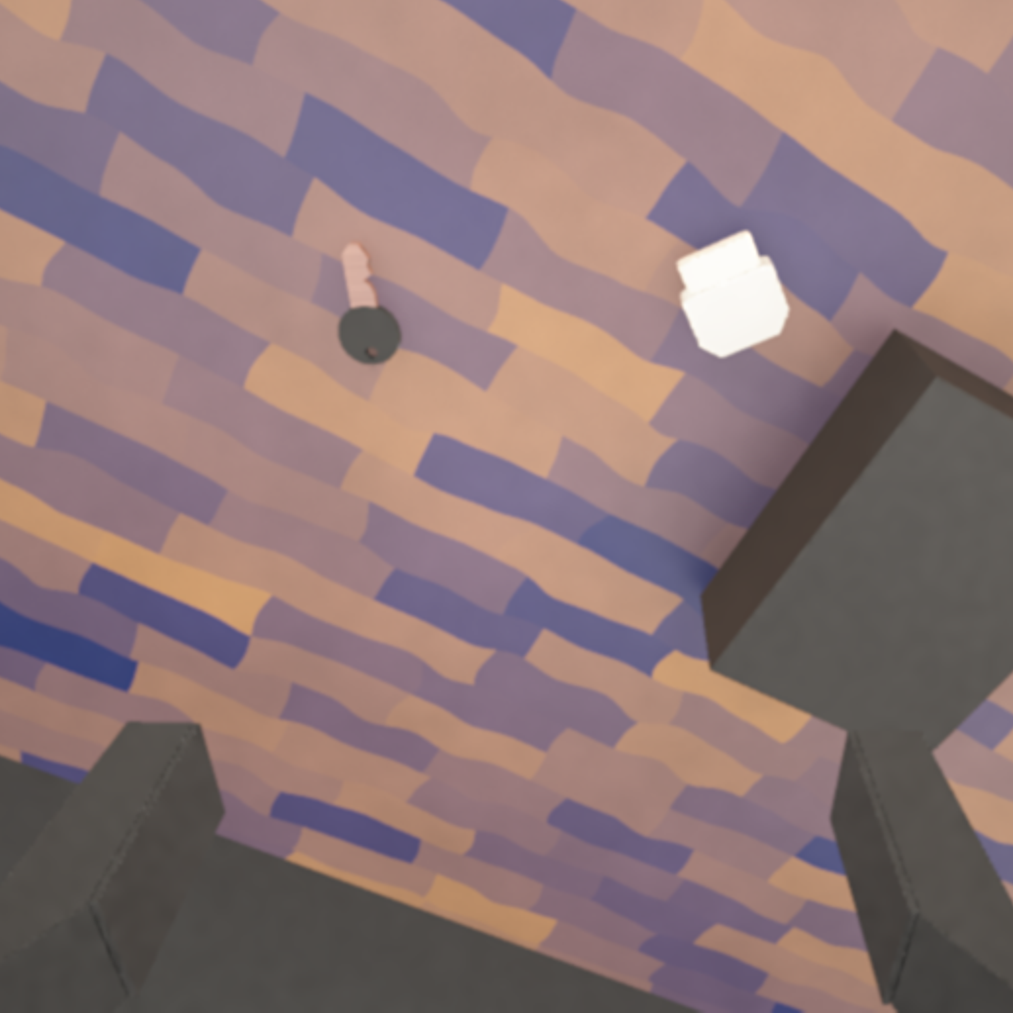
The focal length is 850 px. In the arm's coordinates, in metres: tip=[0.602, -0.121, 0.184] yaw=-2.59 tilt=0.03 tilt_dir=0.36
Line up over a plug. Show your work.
Plug: at (731, 296)
Going straight down, the gripper lands at: (579, 376)
Offset right in the image ≈ 0.045 m
Offset up in the image ≈ 0.030 m
Image right, in the arm's axes = (cos(yaw), sin(yaw)) = (cos(-2.59), sin(-2.59)) = (-0.852, -0.524)
Image up, in the arm's axes = (-sin(yaw), cos(yaw)) = (0.524, -0.852)
Move = offset right × image right + offset up × image up = 0.045 × (-0.852, -0.524) + 0.030 × (0.524, -0.852) = (-0.023, -0.049) m
Goal = tip + move = (0.602, -0.121) + (-0.023, -0.049) = (0.579, -0.170) m
Distance to move = √((-0.023)² + (-0.049)²) = 0.054 m
Lined up to begin with (within 0.02 m)? 0.054 ≥ 0.02, so no
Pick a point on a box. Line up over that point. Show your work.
Box: at (919, 549)
Going straight down, the gripper lands at: (579, 376)
Offset right in the image ≈ 0.102 m
Offset up in the image ≈ -0.035 m
Image right, in the arm's axes = (cos(yaw), sin(yaw)) = (cos(-2.59), sin(-2.59)) = (-0.852, -0.524)
Image up, in the arm's axes = (-sin(yaw), cos(yaw)) = (0.524, -0.852)
Move = offset right × image right + offset up × image up = 0.102 × (-0.852, -0.524) + (-0.035) × (0.524, -0.852) = (-0.105, -0.024) m
Goal = tip + move = (0.602, -0.121) + (-0.105, -0.024) = (0.497, -0.145) m
Distance to move = √((-0.105)² + (-0.024)²) = 0.108 m
Lined up to begin with (within 0.02 m)? 0.108 ≥ 0.02, so no
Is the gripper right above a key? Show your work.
Key: at (365, 314)
Going straight down, the gripper lands at: (579, 376)
Offset right in the image ≈ -0.065 m
Offset up in the image ≈ 0.020 m
Image right, in the arm's axes = (cos(yaw), sin(yaw)) = (cos(-2.59), sin(-2.59)) = (-0.852, -0.524)
Image up, in the arm's axes = (-sin(yaw), cos(yaw)) = (0.524, -0.852)
Move = offset right × image right + offset up × image up = -0.065 × (-0.852, -0.524) + 0.020 × (0.524, -0.852) = (0.066, 0.017) m
Goal = tip + move = (0.602, -0.121) + (0.066, 0.017) = (0.668, -0.104) m
Distance to move = √(0.066² + 0.017²) = 0.068 m
Lined up (within 0.02 m)? 0.068 ≥ 0.02, so no
